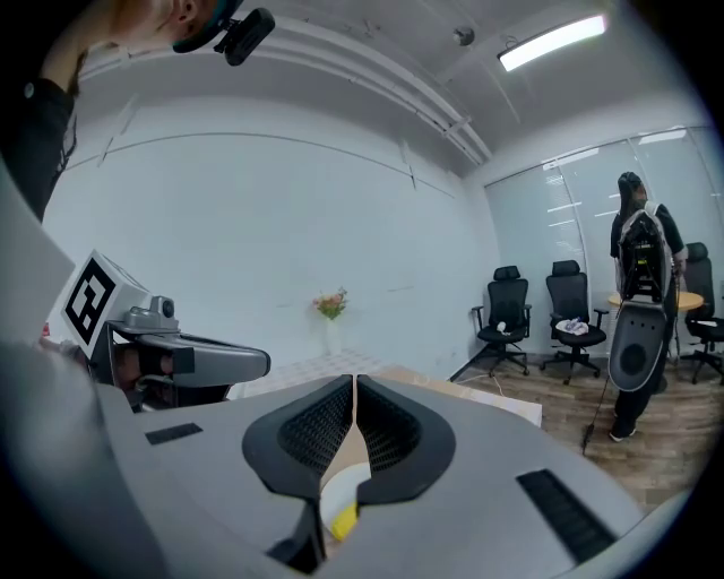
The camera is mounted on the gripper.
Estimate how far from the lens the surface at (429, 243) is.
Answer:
about 1.46 m
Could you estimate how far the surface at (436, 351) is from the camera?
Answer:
about 1.42 m
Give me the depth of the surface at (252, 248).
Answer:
about 0.76 m
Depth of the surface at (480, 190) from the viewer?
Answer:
about 1.92 m
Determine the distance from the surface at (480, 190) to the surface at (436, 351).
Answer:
about 2.27 m
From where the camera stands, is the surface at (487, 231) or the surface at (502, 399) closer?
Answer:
the surface at (502, 399)
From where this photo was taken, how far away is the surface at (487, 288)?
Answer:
about 1.99 m
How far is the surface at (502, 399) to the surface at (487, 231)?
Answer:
about 2.41 m
